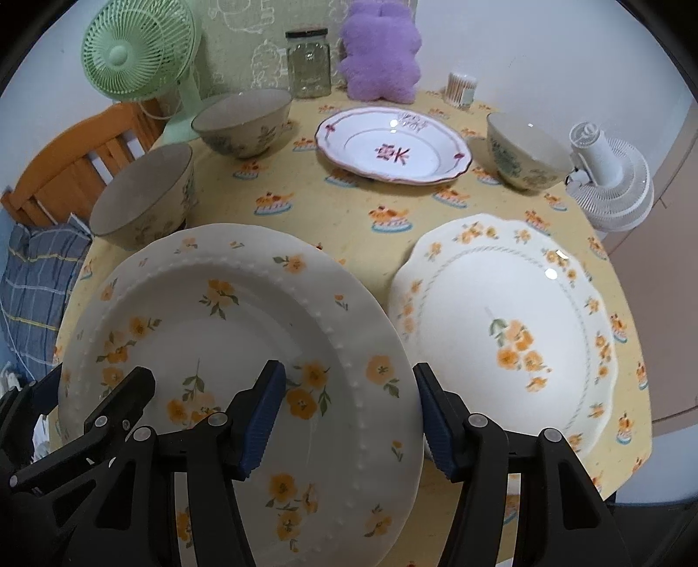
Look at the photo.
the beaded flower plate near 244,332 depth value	13.1 cm
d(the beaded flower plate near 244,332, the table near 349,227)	14.3 cm
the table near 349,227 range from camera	23.6 cm
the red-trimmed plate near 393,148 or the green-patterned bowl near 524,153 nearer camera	the green-patterned bowl
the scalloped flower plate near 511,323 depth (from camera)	18.8 cm
